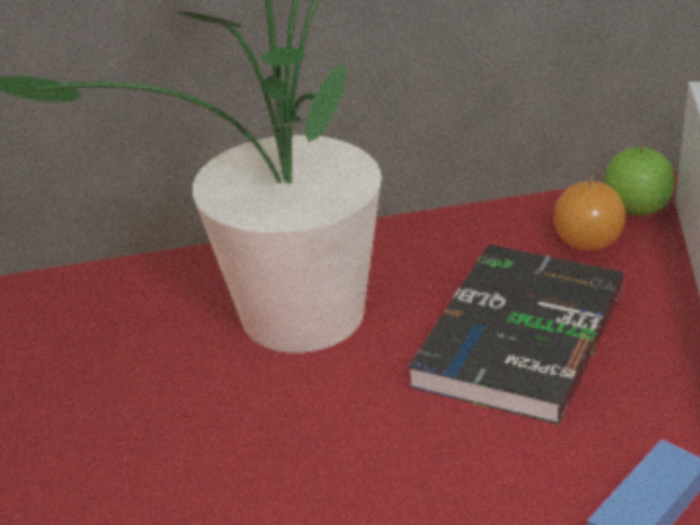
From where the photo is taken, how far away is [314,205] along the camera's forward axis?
33.61 inches

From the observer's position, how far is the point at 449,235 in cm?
103.4

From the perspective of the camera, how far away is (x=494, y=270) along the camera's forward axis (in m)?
0.953

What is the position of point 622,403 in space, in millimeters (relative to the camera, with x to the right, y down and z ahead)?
(199, 102, 840)

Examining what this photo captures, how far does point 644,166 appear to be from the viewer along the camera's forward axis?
3.297ft

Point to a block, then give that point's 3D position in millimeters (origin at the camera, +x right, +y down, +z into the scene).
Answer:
(646, 504), at (188, 154, 729)

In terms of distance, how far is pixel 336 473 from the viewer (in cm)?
80.5

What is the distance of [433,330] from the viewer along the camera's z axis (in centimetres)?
89.4

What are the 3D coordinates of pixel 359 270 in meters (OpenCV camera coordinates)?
(0.009, 0.006, 0.891)

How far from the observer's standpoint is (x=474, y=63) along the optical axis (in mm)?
1185

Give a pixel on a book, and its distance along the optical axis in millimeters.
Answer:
[519, 332], 885 millimeters

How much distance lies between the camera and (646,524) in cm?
71.5
